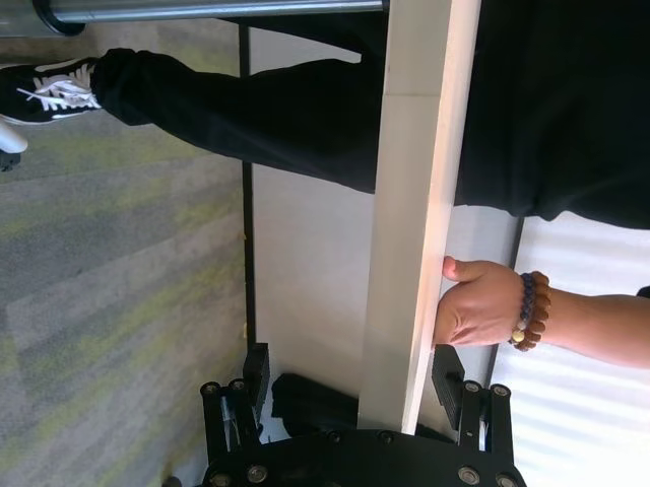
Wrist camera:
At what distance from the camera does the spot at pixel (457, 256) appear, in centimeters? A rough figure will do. around 137 centimeters
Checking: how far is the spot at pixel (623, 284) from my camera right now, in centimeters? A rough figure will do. around 124 centimeters
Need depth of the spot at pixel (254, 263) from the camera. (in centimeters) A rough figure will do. around 163 centimeters
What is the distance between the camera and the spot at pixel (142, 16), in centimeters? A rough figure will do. around 33 centimeters
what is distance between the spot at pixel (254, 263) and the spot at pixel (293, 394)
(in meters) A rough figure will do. around 0.56 meters
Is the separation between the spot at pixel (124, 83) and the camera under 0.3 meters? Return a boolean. false
